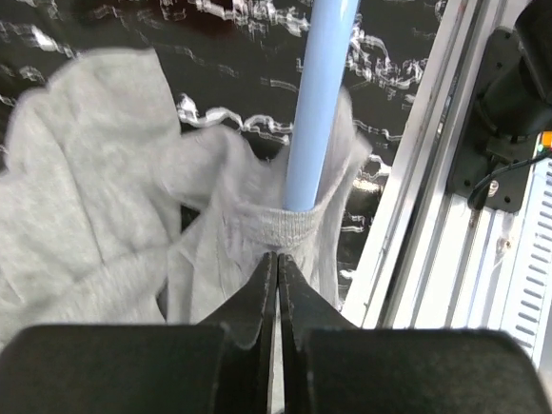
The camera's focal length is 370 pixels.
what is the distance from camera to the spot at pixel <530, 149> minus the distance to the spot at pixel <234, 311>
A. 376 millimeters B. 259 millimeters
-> B. 259 millimeters
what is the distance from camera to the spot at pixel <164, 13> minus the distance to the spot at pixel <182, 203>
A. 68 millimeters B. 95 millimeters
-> A. 68 millimeters
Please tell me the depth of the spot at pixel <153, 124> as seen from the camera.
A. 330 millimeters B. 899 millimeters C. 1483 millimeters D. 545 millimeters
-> A. 330 millimeters
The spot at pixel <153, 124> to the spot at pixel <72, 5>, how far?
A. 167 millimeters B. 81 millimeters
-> A. 167 millimeters
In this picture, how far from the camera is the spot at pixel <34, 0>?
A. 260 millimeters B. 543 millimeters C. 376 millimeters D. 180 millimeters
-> C. 376 millimeters
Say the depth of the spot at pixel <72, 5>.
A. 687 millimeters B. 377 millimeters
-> B. 377 millimeters
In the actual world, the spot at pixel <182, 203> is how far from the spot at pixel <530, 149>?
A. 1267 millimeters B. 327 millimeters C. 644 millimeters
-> B. 327 millimeters
